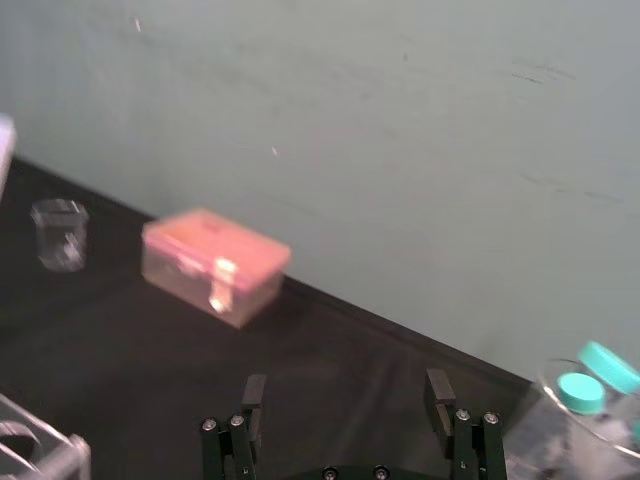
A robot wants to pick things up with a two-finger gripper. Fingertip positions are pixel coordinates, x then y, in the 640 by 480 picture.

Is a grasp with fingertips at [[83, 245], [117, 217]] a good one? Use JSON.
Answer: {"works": false, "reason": "finger_hits_object"}

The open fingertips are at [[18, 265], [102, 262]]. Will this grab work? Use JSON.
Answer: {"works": false, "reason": "misses"}

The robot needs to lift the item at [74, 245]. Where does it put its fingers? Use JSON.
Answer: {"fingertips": [[20, 240], [98, 239]]}

